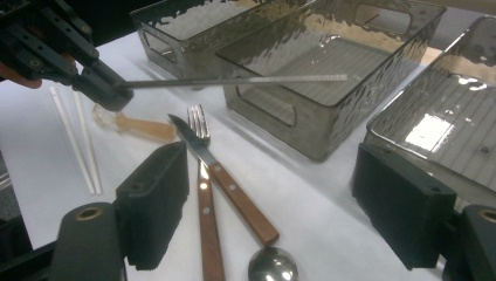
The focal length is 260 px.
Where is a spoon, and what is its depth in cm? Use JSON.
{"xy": [273, 265], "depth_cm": 19.1}
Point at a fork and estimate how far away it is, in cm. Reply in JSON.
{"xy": [208, 232], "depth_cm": 21.1}
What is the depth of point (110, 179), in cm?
26.9
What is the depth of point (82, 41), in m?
0.21
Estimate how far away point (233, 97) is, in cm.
31.1
